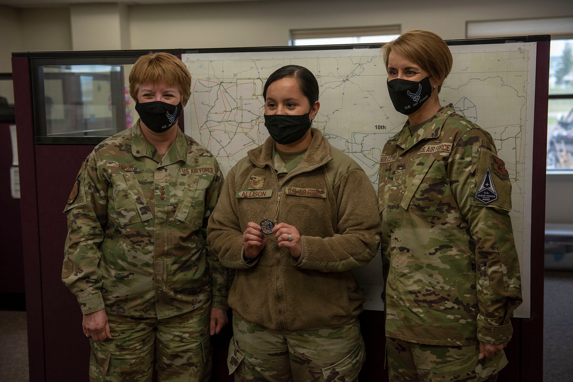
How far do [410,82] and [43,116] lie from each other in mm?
2035

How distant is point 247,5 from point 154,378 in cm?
471

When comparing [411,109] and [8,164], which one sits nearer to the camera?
[411,109]

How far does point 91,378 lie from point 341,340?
1181 mm

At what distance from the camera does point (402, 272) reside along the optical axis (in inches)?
60.1

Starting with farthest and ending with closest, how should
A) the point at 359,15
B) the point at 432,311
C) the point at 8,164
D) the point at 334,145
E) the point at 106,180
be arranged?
the point at 359,15 → the point at 8,164 → the point at 334,145 → the point at 106,180 → the point at 432,311

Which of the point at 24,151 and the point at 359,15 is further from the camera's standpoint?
the point at 359,15

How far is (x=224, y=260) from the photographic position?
5.31 feet

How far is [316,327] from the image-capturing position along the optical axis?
1.57m

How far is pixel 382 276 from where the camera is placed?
2.06 m

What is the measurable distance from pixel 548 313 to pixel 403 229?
3253 mm

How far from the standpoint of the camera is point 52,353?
2361 mm

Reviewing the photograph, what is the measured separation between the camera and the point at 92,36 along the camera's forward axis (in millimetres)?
5371

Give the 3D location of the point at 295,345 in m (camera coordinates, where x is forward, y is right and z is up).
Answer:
(1.58, 0.03, -0.62)

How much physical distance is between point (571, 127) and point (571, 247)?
185cm

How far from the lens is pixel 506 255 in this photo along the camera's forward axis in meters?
1.35

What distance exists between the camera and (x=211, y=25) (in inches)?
214

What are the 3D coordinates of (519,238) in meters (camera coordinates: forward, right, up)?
(1.96, 1.16, -0.24)

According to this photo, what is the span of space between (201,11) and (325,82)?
4097 mm

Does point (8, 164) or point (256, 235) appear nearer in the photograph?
point (256, 235)

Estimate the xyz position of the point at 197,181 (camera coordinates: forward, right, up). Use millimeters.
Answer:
(1815, -406, 42)

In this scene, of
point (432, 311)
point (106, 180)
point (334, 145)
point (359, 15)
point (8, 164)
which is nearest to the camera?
point (432, 311)

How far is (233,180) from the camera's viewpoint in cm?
174
